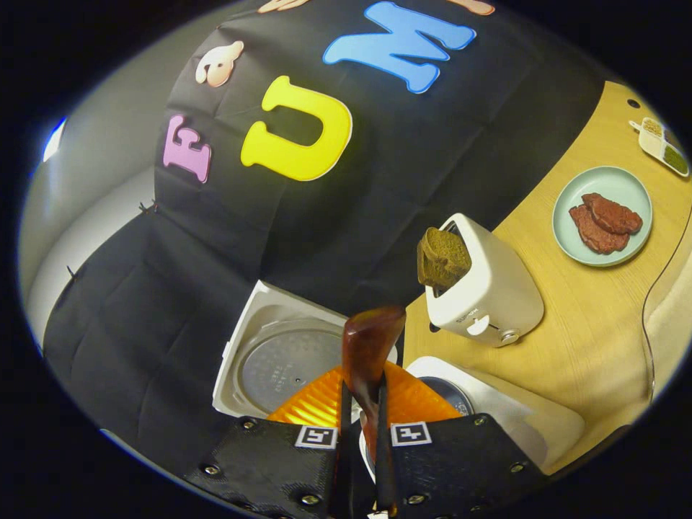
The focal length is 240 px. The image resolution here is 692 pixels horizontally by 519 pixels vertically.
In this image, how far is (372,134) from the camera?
483 millimetres

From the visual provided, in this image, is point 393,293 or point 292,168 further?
point 393,293

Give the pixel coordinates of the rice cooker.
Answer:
(511, 414)

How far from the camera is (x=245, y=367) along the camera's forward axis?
23.5cm

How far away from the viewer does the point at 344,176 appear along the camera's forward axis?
22.61 inches

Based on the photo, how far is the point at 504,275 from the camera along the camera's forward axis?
251 mm

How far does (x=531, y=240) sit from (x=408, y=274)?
398mm

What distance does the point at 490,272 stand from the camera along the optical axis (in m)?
0.244

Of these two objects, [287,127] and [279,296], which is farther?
[287,127]

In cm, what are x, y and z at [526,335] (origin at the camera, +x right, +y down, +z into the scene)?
(29.9, 14.4, 28.1)

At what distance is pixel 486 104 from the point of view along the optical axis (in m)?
0.340

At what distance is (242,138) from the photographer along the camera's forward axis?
570 millimetres

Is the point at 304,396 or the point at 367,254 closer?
the point at 304,396

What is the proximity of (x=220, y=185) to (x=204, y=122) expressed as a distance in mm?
289

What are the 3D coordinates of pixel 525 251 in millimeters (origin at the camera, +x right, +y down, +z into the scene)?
(370, -22, 375)

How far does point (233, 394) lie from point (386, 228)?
56.5 centimetres

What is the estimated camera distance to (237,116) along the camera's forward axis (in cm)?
52.6

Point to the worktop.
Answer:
(590, 339)

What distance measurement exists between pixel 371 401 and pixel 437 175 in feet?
1.817
